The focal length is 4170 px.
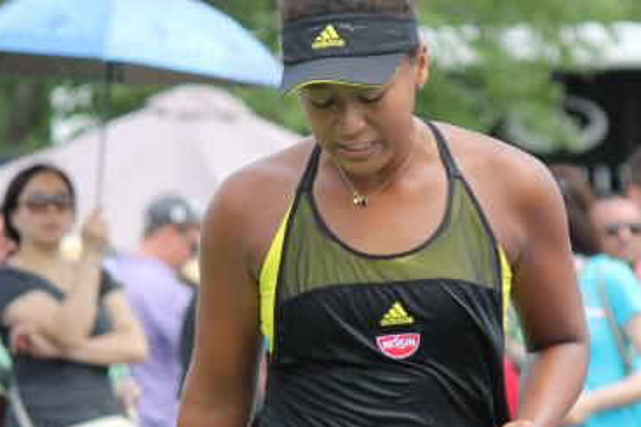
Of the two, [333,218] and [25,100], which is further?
[25,100]

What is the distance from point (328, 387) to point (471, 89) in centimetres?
2451

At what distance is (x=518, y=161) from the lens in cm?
835

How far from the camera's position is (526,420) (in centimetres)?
811

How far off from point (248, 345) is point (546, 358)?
2.00 ft

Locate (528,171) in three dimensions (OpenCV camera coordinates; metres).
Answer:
(0.42, -0.08, 8.34)

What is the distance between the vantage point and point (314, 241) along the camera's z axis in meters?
8.11

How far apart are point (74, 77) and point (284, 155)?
1187cm

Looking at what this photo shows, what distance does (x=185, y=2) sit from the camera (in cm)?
1927

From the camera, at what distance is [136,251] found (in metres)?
21.5

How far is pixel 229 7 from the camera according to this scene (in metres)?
30.9

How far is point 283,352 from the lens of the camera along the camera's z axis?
26.9 ft

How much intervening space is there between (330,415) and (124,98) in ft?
80.8

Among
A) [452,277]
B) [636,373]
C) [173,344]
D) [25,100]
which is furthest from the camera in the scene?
[25,100]

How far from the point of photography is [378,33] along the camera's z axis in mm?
8010

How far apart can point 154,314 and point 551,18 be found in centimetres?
1384

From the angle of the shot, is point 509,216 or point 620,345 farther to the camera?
point 620,345

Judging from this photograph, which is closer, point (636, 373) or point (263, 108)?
point (636, 373)

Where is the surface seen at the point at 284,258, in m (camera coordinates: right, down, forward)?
(-0.07, 0.09, 8.13)

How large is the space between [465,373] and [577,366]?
0.48 m

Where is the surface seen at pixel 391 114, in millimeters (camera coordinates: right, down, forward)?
(136, -191, 8032)

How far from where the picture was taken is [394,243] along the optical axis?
810 cm

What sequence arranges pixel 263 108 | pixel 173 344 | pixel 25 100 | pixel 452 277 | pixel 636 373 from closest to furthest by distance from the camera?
pixel 452 277
pixel 636 373
pixel 173 344
pixel 263 108
pixel 25 100
